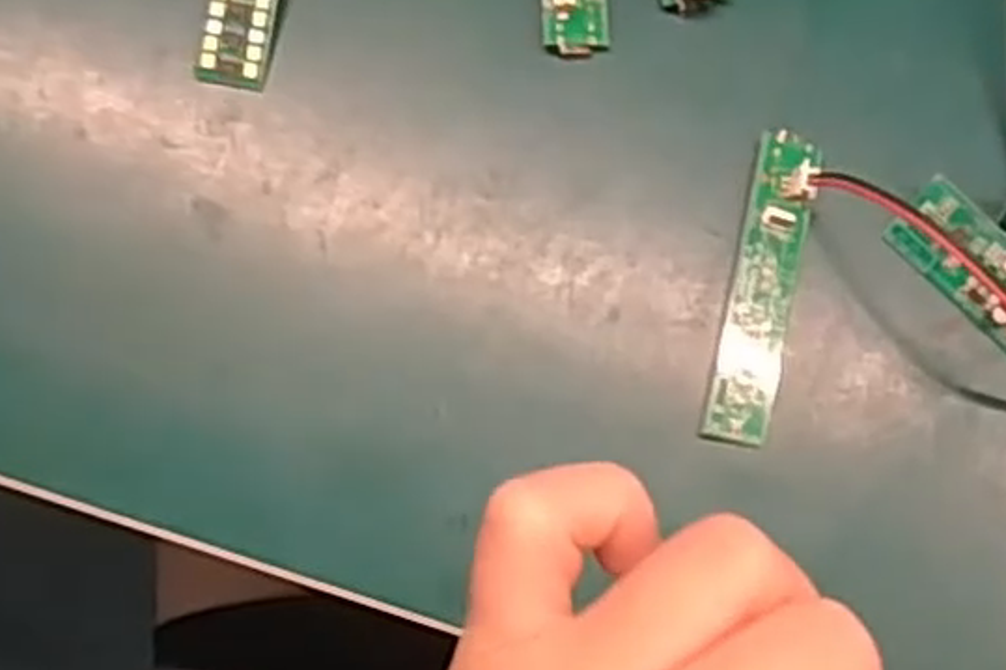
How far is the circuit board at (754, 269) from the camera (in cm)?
32.9
